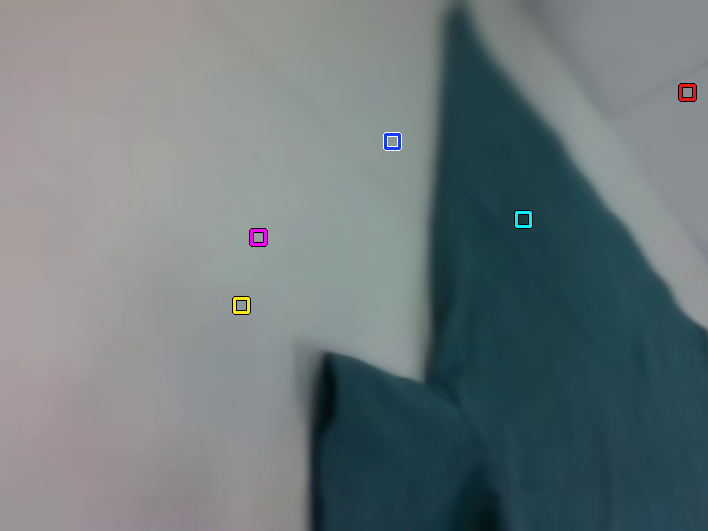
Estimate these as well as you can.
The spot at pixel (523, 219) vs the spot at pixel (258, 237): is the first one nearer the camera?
No
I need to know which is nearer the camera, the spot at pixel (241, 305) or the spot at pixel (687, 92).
The spot at pixel (241, 305)
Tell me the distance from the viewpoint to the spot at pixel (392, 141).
15.9 inches
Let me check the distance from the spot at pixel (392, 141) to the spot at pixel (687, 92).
26.3 inches
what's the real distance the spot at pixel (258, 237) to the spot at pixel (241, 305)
1.4 inches
